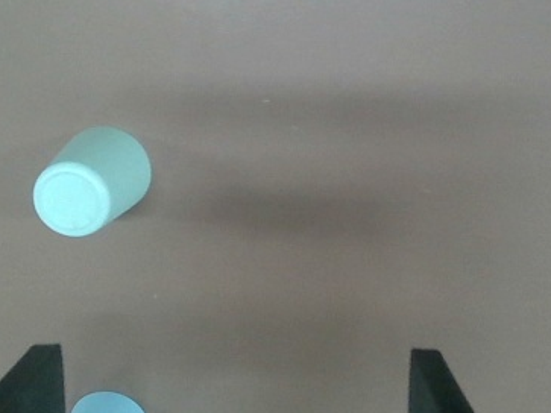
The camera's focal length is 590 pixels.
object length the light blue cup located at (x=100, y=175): 10.0 centimeters
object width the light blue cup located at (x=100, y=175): 6.4 centimeters
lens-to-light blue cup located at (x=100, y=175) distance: 42.0 centimeters
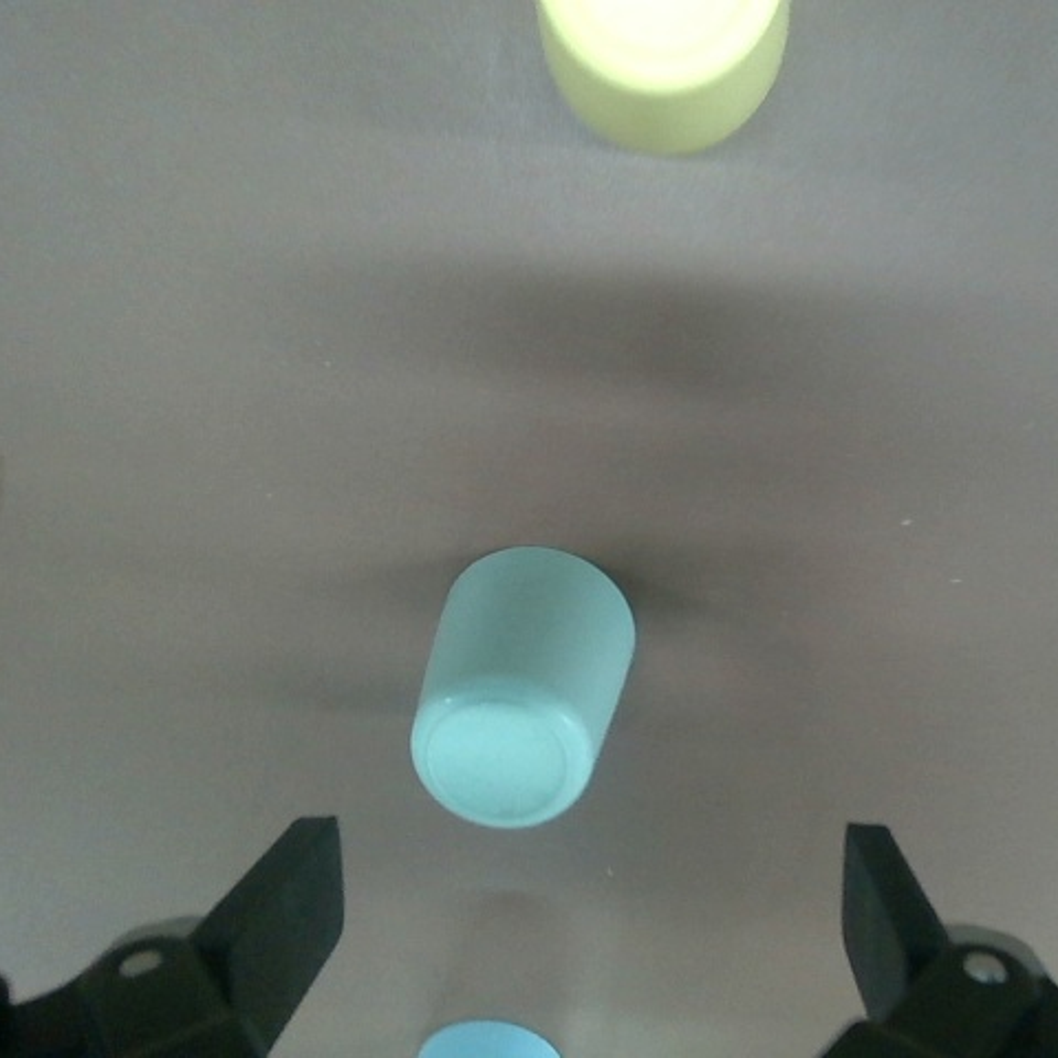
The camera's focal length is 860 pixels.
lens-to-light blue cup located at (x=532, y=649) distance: 27.0 centimeters
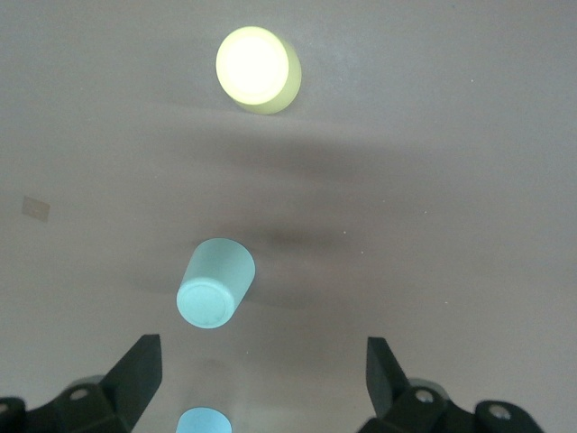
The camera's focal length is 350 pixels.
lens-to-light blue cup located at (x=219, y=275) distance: 33.7 centimeters
